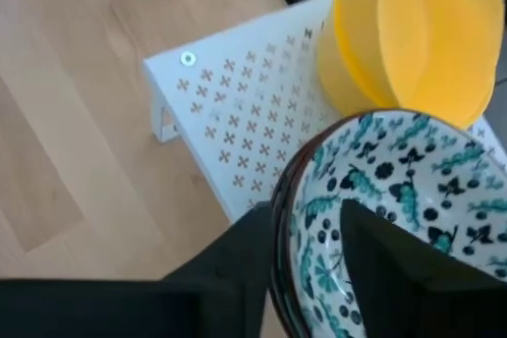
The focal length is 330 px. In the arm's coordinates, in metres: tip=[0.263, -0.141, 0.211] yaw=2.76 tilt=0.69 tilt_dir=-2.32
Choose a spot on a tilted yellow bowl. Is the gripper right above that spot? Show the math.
Tilted yellow bowl: at (412, 43)
Where the gripper would land: (299, 213)
Offset right in the image ≈ 0.110 m
Offset up in the image ≈ 0.128 m
Image right, in the arm's axes = (cos(yaw), sin(yaw)) = (cos(2.76), sin(2.76)) = (-0.928, 0.372)
Image up, in the arm's axes = (-sin(yaw), cos(yaw)) = (-0.372, -0.928)
Move = offset right × image right + offset up × image up = 0.110 × (-0.928, 0.372) + 0.128 × (-0.372, -0.928) = (-0.150, -0.078) m
Target = tip + move = (0.263, -0.141) + (-0.150, -0.078) = (0.113, -0.219) m
Distance to move = √((-0.150)² + (-0.078)²) = 0.169 m
Lined up (within 0.02 m)? 0.169 ≥ 0.02, so no
